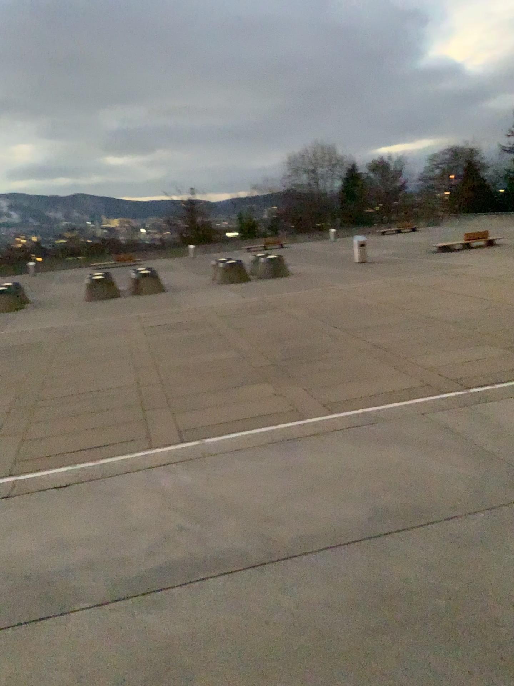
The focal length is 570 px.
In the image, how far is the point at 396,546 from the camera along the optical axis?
2.71 meters

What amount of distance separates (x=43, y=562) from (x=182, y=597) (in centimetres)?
85

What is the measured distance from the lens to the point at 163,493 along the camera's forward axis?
355cm

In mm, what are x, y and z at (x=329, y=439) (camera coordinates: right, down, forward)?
(536, 758, 4156)

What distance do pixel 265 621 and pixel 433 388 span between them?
3.07 meters

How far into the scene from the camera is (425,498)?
3.13 m

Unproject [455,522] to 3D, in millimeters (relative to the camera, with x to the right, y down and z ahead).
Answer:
(1001, 939, 2861)

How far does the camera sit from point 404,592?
2.39m

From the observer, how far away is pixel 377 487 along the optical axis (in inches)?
131

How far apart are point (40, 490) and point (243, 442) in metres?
1.44

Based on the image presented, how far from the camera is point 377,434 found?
4.13m

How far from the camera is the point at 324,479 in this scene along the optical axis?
350 centimetres

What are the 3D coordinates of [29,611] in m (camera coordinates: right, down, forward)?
(-1.00, 1.22, 2.53)

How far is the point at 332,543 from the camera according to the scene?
9.17 feet

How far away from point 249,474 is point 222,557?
0.93 metres

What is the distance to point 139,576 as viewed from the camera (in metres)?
2.70

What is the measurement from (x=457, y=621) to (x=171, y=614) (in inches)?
45.7
